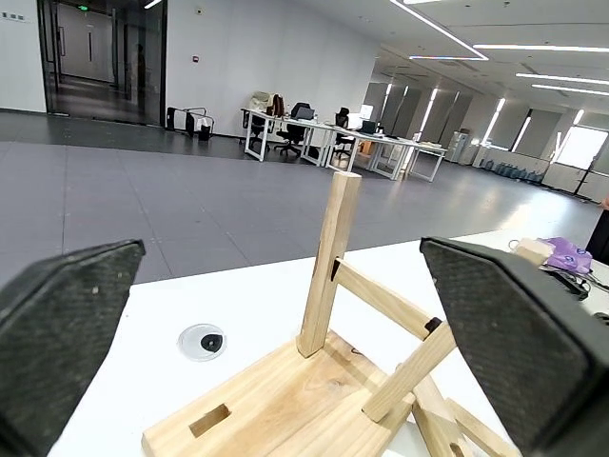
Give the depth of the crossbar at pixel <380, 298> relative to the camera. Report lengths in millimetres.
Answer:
266
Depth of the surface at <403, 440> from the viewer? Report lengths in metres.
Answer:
0.274
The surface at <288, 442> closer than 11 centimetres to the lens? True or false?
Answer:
false
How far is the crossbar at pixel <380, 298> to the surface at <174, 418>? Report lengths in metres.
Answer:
0.211
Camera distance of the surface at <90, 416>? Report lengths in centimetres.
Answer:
26.4
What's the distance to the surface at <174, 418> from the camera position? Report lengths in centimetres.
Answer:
25.3
